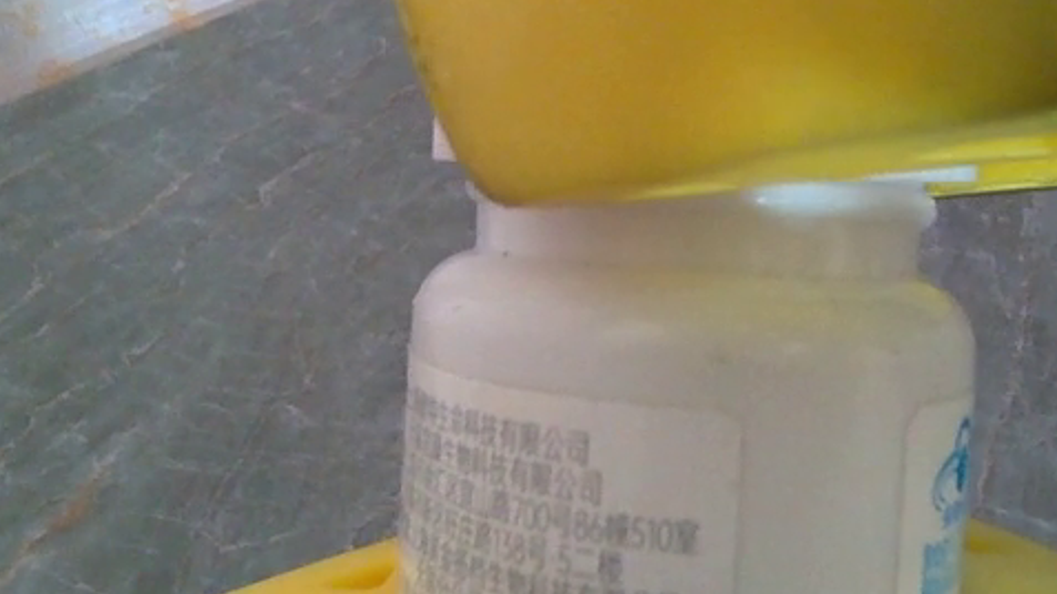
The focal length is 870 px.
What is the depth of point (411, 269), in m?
0.370
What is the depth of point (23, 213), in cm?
38.7
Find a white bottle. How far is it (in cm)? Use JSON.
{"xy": [685, 444], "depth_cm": 5.3}
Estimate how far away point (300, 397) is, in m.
0.324
